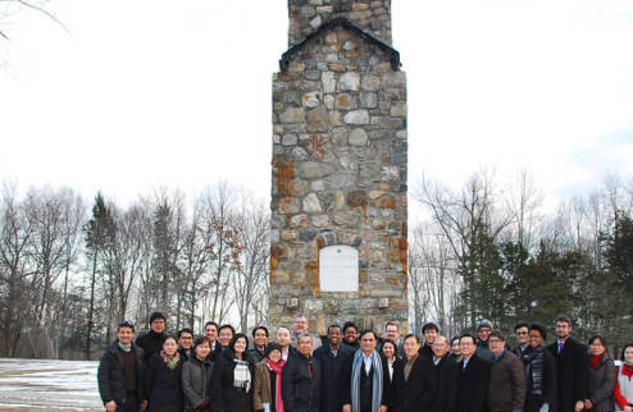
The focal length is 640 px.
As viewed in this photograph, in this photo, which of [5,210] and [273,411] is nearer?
[273,411]

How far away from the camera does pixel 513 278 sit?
2981cm

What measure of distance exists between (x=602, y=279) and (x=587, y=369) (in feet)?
81.7

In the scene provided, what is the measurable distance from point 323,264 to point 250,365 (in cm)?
256

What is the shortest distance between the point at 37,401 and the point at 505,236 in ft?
91.4

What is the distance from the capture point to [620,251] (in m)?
33.2

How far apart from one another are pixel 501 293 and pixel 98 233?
91.6ft

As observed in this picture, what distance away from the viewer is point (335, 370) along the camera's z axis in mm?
6972

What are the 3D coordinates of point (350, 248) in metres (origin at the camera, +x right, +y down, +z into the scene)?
(0.48, 0.60, 8.97)

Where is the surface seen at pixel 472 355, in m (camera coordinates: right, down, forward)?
(1.65, 1.58, 6.69)

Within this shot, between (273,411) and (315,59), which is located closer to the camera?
(273,411)

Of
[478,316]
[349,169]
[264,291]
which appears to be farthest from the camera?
[264,291]

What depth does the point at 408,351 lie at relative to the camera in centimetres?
670

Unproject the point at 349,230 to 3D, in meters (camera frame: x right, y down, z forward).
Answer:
(0.46, 0.35, 9.03)

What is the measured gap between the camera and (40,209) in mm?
44174

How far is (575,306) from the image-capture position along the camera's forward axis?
28780mm

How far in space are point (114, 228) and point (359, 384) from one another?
40.1 meters

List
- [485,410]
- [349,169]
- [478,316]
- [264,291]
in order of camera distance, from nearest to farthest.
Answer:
1. [485,410]
2. [349,169]
3. [478,316]
4. [264,291]

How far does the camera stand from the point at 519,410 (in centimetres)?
644

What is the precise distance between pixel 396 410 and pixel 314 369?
0.97 m

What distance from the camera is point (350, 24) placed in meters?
9.39

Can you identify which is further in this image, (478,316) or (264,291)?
(264,291)

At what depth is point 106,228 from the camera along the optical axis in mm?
44521
